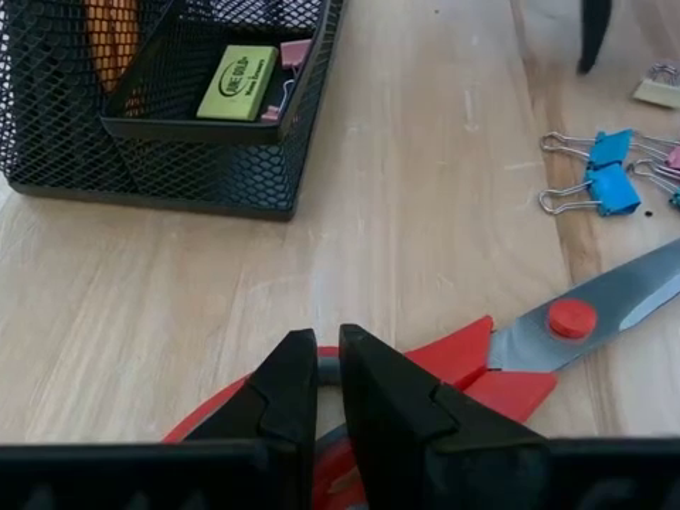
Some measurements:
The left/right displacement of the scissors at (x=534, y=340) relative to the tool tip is 5.3 centimetres right.
